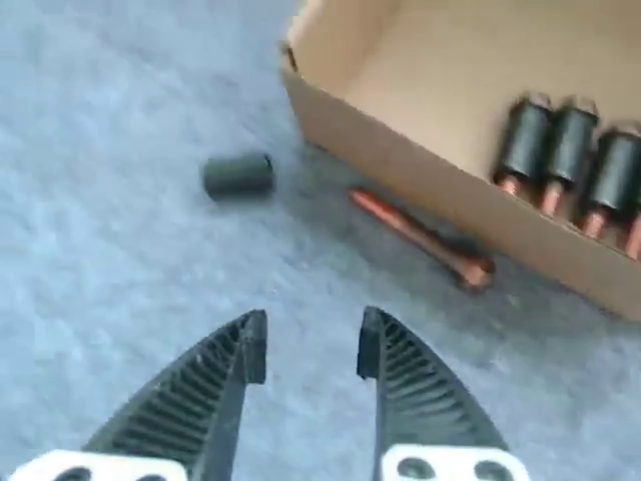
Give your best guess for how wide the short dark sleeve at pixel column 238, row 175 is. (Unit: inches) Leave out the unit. 0.9
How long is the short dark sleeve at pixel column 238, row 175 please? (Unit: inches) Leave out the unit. 1.5
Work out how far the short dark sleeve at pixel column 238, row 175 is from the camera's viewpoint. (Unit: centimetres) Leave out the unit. 23.4
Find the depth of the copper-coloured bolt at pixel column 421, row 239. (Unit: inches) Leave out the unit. 8.4
